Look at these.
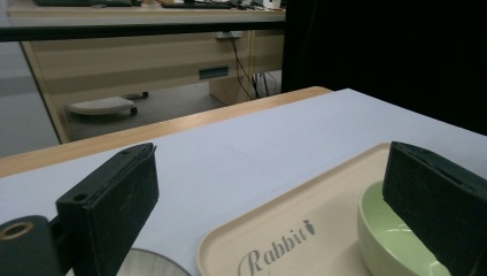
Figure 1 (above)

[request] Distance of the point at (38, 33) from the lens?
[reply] 78.0 centimetres
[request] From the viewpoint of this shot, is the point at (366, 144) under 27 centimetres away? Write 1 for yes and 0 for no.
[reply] 0
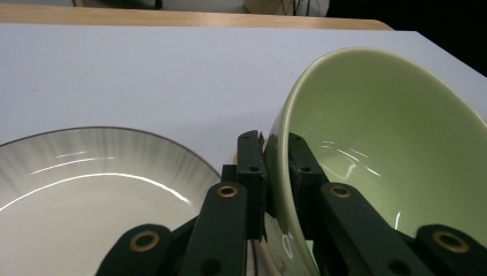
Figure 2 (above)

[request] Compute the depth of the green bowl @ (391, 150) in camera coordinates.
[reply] 12.6 centimetres
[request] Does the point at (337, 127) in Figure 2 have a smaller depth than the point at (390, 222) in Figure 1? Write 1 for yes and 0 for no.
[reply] 1
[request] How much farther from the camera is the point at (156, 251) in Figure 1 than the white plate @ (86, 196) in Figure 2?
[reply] 7.5 centimetres
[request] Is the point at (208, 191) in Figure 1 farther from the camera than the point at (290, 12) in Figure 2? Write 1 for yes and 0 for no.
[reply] 0
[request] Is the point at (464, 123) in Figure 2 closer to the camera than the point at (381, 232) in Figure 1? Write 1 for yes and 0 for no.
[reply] 1
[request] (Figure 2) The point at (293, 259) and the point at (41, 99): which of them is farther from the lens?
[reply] the point at (41, 99)
